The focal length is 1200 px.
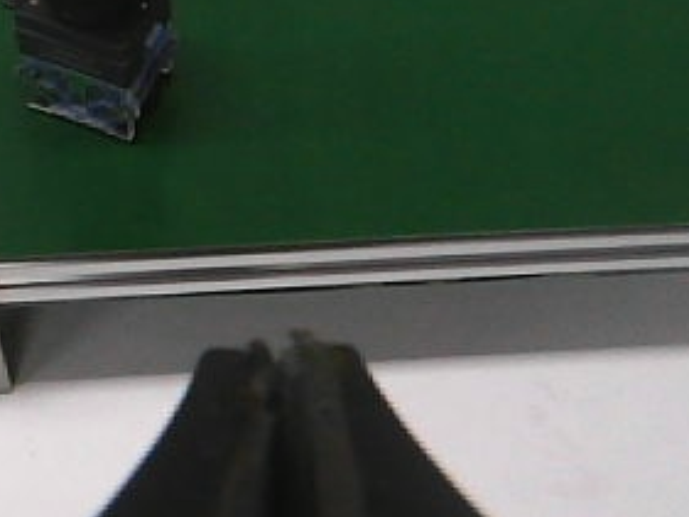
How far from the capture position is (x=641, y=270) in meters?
0.346

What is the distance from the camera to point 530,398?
0.380 m

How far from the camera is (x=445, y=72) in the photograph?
352 mm

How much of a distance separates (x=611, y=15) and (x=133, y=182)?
6.19 inches

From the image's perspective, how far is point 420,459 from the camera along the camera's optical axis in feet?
0.317

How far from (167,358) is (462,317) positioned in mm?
95

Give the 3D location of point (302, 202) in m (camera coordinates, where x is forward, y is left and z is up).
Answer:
(0.323, 0.011, 0.015)

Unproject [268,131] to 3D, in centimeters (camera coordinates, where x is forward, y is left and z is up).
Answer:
(33.4, 2.1, 3.6)

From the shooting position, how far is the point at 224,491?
90mm

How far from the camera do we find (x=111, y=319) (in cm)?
37.7

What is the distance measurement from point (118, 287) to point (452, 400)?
115 millimetres

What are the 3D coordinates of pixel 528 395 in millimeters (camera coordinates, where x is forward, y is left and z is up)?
(380, -56, -42)

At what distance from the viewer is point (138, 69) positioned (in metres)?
0.311

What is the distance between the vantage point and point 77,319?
0.375 metres

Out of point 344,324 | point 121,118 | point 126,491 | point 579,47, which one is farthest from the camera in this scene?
point 344,324

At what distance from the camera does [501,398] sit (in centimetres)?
37.9

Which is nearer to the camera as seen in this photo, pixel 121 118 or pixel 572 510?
pixel 121 118

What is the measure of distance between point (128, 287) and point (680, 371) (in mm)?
179

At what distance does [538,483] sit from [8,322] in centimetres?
16.7

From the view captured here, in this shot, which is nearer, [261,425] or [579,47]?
[261,425]

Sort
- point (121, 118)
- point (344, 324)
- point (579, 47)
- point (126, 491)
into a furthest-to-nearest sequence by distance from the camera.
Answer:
point (344, 324), point (579, 47), point (121, 118), point (126, 491)

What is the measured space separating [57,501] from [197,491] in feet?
0.887

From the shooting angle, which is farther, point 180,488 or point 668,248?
point 668,248
